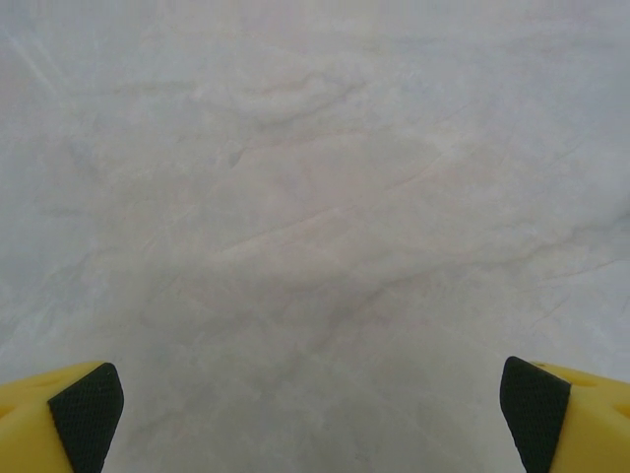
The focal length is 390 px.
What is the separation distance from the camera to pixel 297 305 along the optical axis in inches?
6.23

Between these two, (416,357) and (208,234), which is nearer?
(416,357)

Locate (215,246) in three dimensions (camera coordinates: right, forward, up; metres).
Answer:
(-0.042, 0.174, -0.004)

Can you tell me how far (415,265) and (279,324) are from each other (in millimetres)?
62

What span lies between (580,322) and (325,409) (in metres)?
0.103

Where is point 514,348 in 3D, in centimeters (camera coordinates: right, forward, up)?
(7.7, 14.5, -4.2)

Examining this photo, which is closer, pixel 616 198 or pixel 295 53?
pixel 616 198

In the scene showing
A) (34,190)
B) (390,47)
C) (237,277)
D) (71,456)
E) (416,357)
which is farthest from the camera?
(390,47)

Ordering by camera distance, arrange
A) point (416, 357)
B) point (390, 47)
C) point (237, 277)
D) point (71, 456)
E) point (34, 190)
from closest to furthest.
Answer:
point (71, 456), point (416, 357), point (237, 277), point (34, 190), point (390, 47)

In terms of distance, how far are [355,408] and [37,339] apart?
0.132 meters

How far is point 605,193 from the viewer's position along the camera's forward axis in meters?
0.174

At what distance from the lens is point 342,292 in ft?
0.525

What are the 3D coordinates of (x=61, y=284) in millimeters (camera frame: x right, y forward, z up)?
(-110, 170, -21)

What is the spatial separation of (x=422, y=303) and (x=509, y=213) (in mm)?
60

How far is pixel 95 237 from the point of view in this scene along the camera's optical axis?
18.0 cm

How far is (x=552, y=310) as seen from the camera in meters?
0.151

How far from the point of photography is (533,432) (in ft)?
0.286

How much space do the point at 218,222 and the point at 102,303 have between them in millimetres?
60

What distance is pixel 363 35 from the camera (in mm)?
237

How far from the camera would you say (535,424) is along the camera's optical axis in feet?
0.282

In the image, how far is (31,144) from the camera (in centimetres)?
21.1

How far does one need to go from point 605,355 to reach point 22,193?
270 mm

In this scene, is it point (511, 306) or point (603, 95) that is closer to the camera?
point (511, 306)
